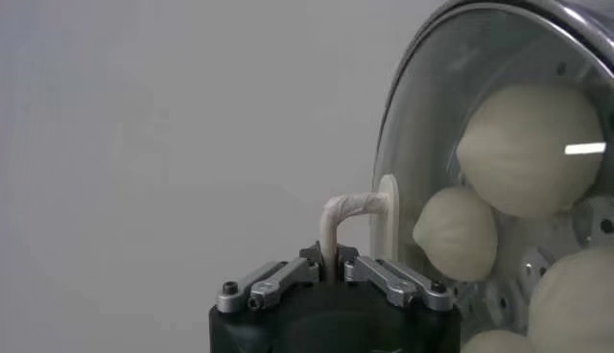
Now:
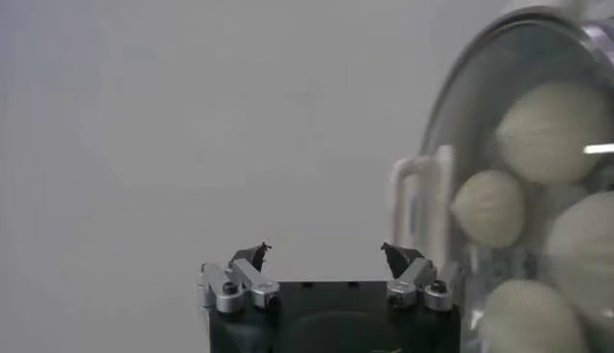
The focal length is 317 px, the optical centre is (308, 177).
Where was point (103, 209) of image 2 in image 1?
[23, 254]
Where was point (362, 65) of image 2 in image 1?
[309, 63]
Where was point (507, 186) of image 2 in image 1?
[475, 209]
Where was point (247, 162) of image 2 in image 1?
[190, 184]
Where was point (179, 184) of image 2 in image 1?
[113, 217]
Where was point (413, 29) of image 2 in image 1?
[362, 18]
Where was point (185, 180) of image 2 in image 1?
[119, 212]
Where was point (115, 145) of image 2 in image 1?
[30, 178]
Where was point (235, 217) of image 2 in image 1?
[182, 247]
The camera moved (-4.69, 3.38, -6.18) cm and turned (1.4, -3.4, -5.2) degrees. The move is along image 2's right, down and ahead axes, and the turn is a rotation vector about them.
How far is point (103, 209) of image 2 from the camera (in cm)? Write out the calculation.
Same point in image 1: (23, 254)
Lens distortion: small
Corrected for the turn = (23, 254) rotated by (-1.4, 3.4, 5.2) degrees = (48, 234)
Shift in x = 48 - 103 = -55 px
Pixels from centre = 48 - 308 = -260 px
Depth = (focal length * move right - pixels from centre * move ahead) / shift = (317 * (-4.69) - (-260) * (-6.18)) / (-55) = (-1486.73 - 1606.8) / (-55) = -3093.53 / (-55) = 56.2 cm
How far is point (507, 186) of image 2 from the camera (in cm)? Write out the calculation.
Same point in image 1: (475, 209)
Lens distortion: small
Corrected for the turn = (475, 209) rotated by (-1.4, 3.4, 5.2) degrees = (496, 235)
Shift in y = 235 - 186 = 49 px
Pixels from centre = 235 - 177 = 58 px
Depth = (focal length * move down - pixels from centre * move ahead) / shift = (317 * 3.38 - 58 * (-6.18)) / 49 = (1071.46 - (-358.44)) / 49 = 1429.9 / 49 = 29.2 cm
